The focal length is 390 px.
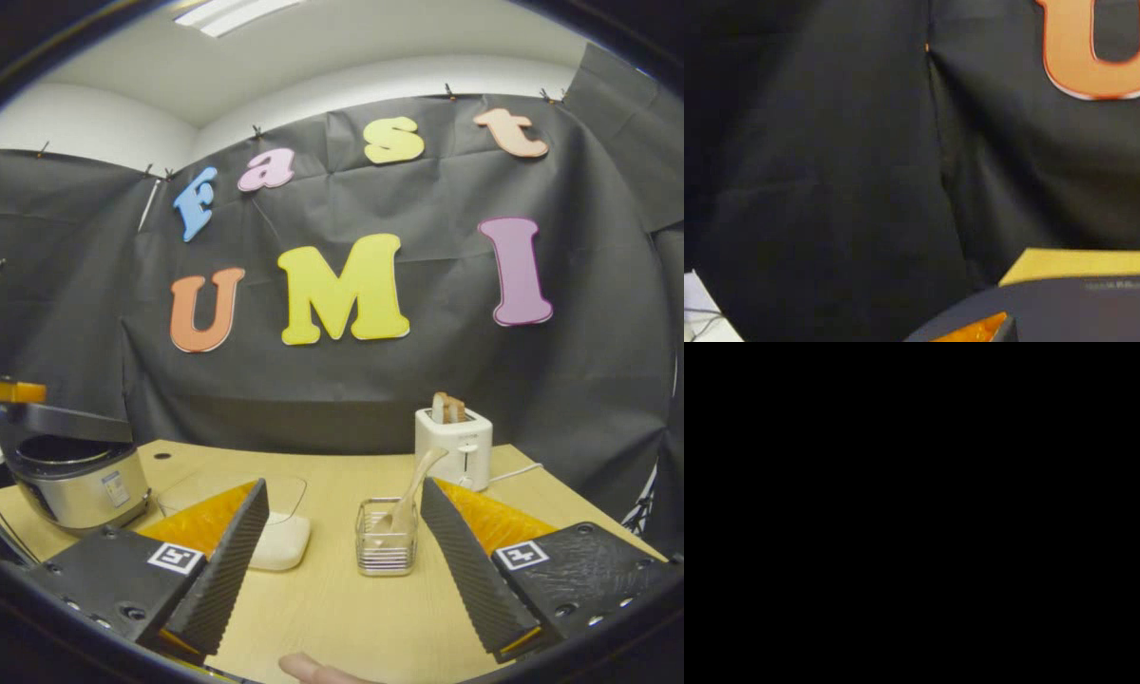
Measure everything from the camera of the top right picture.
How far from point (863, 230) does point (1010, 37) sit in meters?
0.554

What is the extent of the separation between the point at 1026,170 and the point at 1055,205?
10.0 cm

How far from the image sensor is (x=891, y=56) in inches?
31.71

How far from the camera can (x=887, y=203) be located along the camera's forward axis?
0.841 metres

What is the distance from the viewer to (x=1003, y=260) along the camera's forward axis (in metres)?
0.818

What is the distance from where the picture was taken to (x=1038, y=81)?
0.674 metres

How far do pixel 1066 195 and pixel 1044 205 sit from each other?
0.060 meters

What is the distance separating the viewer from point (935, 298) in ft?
2.946

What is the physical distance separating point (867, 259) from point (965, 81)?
490mm

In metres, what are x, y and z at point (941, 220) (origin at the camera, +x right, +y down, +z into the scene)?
(0.066, 0.128, 0.876)

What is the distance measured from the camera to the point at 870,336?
866mm

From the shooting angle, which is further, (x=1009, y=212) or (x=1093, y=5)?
(x=1009, y=212)

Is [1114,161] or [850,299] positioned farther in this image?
[850,299]

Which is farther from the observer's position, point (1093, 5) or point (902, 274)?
point (902, 274)

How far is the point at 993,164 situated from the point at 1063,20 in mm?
366

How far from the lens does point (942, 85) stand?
0.822 metres

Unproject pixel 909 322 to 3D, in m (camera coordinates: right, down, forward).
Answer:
(-0.044, 0.414, 0.887)

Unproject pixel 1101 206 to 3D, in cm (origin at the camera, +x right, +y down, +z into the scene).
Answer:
(35.5, 8.1, 64.3)

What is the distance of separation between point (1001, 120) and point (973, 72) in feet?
0.430

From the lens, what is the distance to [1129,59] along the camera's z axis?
1.827 ft

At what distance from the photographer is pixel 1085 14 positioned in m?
0.599
